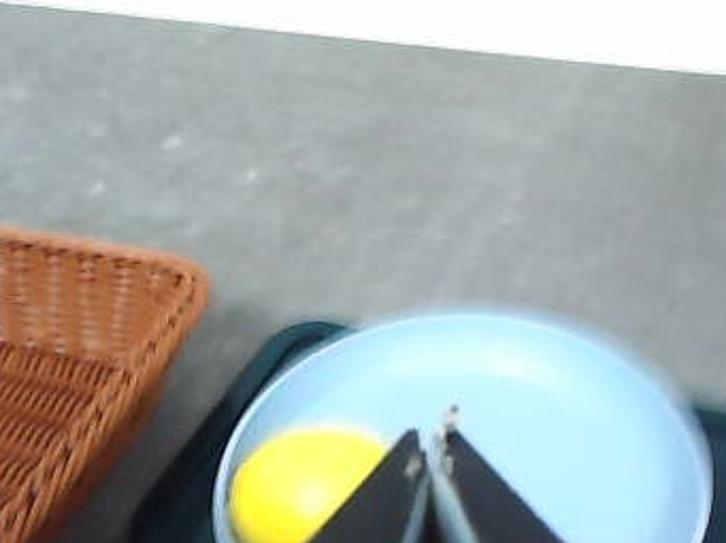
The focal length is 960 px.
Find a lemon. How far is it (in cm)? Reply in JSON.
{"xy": [292, 484], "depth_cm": 35.8}
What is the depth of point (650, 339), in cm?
49.8
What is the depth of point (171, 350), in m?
0.42
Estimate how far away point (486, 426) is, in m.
0.44
